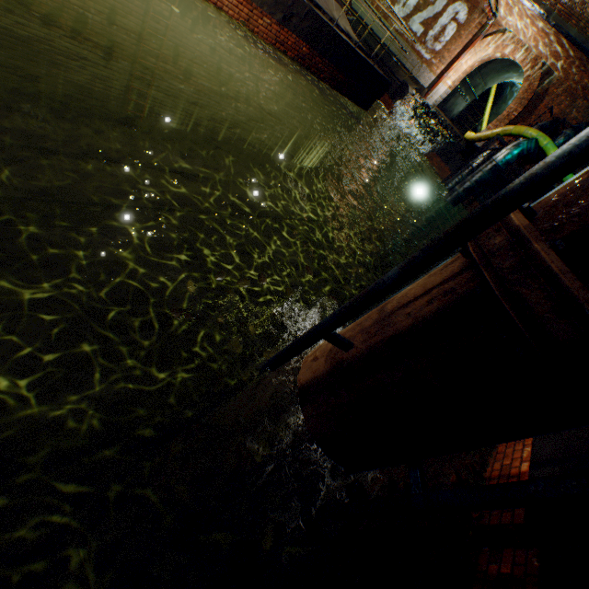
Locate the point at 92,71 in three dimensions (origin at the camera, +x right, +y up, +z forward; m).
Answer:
(-4.47, 4.94, 6.52)

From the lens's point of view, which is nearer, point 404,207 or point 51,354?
point 51,354

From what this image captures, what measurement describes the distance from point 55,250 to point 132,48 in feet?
15.7

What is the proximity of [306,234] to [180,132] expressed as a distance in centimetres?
546

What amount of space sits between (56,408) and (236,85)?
8.84 m

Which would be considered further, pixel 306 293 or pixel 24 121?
pixel 306 293

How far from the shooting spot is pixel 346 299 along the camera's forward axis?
1101 cm

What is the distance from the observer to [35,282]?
5.33 m

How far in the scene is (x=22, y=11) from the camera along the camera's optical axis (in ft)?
17.4

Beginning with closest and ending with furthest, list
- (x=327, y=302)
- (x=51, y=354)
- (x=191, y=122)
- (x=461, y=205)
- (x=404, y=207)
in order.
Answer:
(x=327, y=302) < (x=51, y=354) < (x=191, y=122) < (x=461, y=205) < (x=404, y=207)

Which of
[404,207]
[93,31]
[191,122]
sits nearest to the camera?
[93,31]

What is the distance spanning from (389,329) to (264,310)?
6.83m

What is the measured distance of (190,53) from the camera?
7156mm

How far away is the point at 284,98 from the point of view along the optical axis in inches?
376

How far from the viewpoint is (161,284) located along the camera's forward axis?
6.84m

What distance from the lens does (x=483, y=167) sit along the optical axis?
1124 centimetres

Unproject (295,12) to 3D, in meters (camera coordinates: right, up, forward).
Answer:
(0.03, 7.13, 7.44)

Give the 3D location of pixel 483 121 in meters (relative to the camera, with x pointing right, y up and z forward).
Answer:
(14.48, 13.28, 22.55)

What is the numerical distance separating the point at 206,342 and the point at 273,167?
799cm

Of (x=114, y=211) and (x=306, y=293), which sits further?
(x=306, y=293)

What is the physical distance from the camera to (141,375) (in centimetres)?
553

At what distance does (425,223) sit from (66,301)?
42.1ft

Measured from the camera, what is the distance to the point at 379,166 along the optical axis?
17.0m
